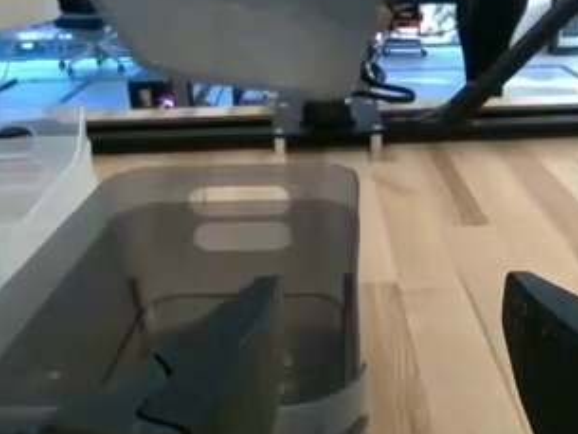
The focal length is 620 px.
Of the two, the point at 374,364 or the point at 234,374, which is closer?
the point at 234,374

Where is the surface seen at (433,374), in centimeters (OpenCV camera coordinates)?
(8.2, 8.9, 34.6)

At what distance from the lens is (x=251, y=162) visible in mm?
676

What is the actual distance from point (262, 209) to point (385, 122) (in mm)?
404

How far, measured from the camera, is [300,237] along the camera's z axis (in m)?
0.34

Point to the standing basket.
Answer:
(179, 275)

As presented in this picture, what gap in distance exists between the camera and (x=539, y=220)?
51.4 centimetres

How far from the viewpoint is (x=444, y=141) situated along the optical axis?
2.330 feet

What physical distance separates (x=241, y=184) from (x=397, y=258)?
0.542 ft

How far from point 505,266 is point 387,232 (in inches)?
4.03

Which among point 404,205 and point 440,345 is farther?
point 404,205

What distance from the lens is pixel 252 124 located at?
0.75 m

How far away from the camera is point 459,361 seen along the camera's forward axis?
0.35 m

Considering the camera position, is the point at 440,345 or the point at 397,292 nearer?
the point at 440,345

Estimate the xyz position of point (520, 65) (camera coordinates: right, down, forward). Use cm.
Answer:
(26.7, -17.5, 68.4)

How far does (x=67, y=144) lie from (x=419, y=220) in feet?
0.94

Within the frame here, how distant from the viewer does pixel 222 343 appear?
0.260 ft

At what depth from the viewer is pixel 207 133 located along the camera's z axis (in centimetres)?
71.3
